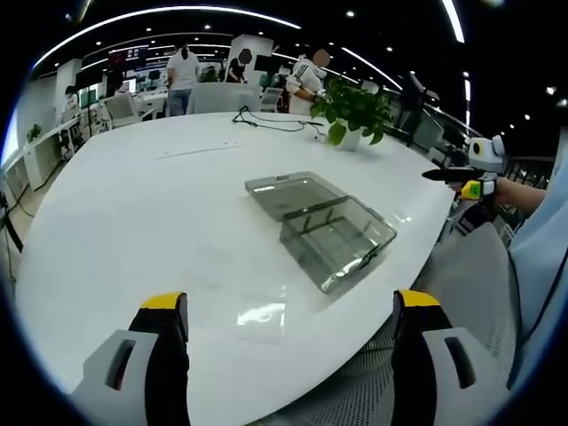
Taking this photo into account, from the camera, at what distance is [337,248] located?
285 millimetres

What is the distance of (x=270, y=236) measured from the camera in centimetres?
28.0

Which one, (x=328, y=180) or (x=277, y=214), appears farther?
(x=328, y=180)

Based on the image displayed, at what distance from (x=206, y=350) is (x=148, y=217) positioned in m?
0.23

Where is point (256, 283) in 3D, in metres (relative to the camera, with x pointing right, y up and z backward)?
(-0.038, -0.087, -0.213)

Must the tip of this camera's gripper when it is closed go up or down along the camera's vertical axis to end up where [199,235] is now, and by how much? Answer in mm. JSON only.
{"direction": "up", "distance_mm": 24}

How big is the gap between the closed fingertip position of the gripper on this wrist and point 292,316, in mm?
94

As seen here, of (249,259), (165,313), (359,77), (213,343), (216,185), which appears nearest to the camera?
(165,313)

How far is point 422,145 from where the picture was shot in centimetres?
407.1

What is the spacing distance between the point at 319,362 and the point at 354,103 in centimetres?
75.0

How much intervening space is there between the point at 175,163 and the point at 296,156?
0.35 m

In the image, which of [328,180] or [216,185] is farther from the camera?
[328,180]

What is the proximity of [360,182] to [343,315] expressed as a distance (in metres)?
0.40

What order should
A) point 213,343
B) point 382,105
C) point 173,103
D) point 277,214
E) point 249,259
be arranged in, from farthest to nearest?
point 173,103, point 382,105, point 277,214, point 249,259, point 213,343

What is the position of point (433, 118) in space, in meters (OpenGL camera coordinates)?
(4.065, 2.626, -3.580)

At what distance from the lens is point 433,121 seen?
3601mm

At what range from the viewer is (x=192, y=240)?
239 mm

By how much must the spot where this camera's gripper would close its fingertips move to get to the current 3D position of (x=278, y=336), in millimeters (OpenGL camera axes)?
(-15, -73, -50)

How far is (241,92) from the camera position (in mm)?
1014

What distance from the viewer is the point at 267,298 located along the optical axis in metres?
0.20

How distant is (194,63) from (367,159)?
2144 mm

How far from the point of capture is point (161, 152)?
1.432 ft

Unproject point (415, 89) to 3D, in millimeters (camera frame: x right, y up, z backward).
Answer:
(1337, 1293, -1306)

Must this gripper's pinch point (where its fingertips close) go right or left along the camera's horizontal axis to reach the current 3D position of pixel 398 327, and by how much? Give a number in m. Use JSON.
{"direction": "right", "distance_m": 0.053}

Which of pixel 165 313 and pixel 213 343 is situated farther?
pixel 213 343

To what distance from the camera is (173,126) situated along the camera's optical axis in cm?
64.5

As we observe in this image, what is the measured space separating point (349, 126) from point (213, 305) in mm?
713
